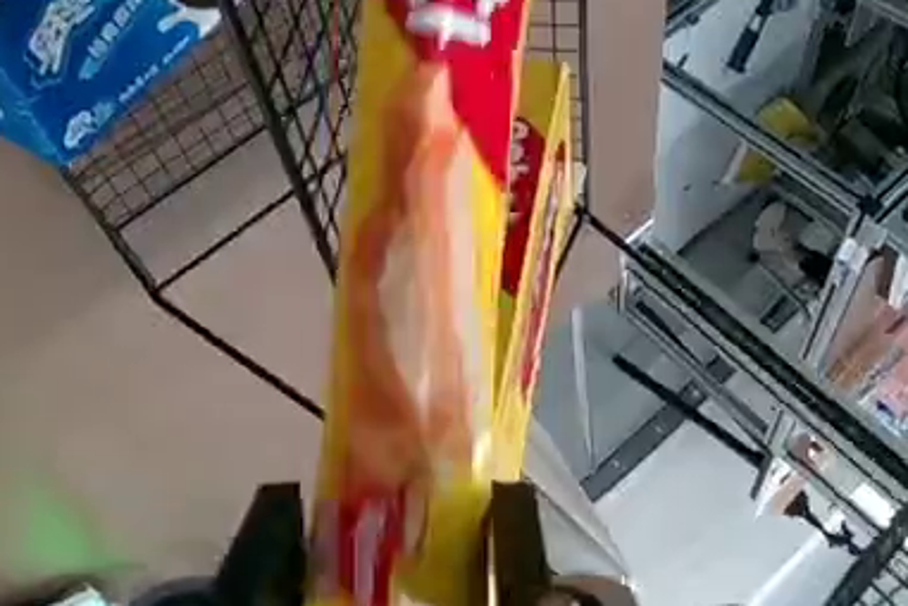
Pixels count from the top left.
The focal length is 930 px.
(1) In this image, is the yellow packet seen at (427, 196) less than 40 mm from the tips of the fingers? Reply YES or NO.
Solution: NO
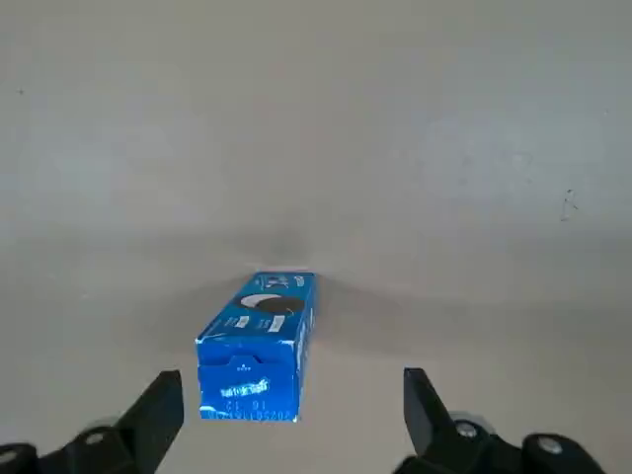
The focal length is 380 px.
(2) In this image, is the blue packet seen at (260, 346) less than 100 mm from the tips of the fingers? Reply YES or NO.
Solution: YES
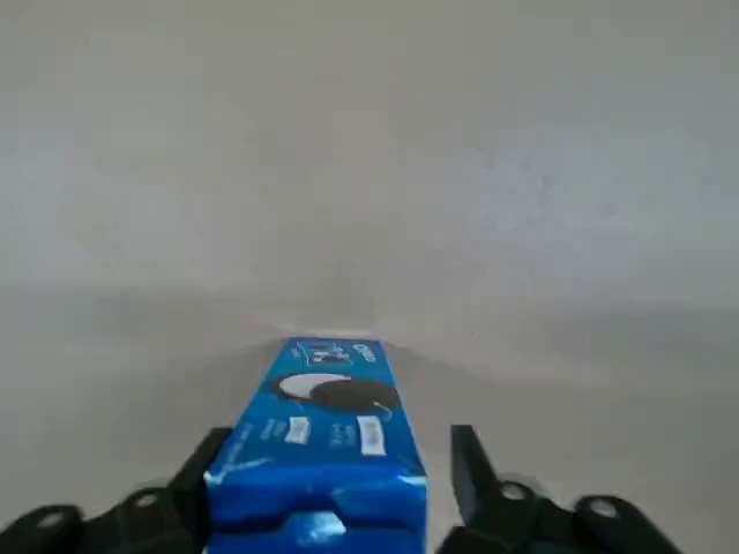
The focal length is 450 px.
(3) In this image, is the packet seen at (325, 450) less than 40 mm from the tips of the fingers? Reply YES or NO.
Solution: YES
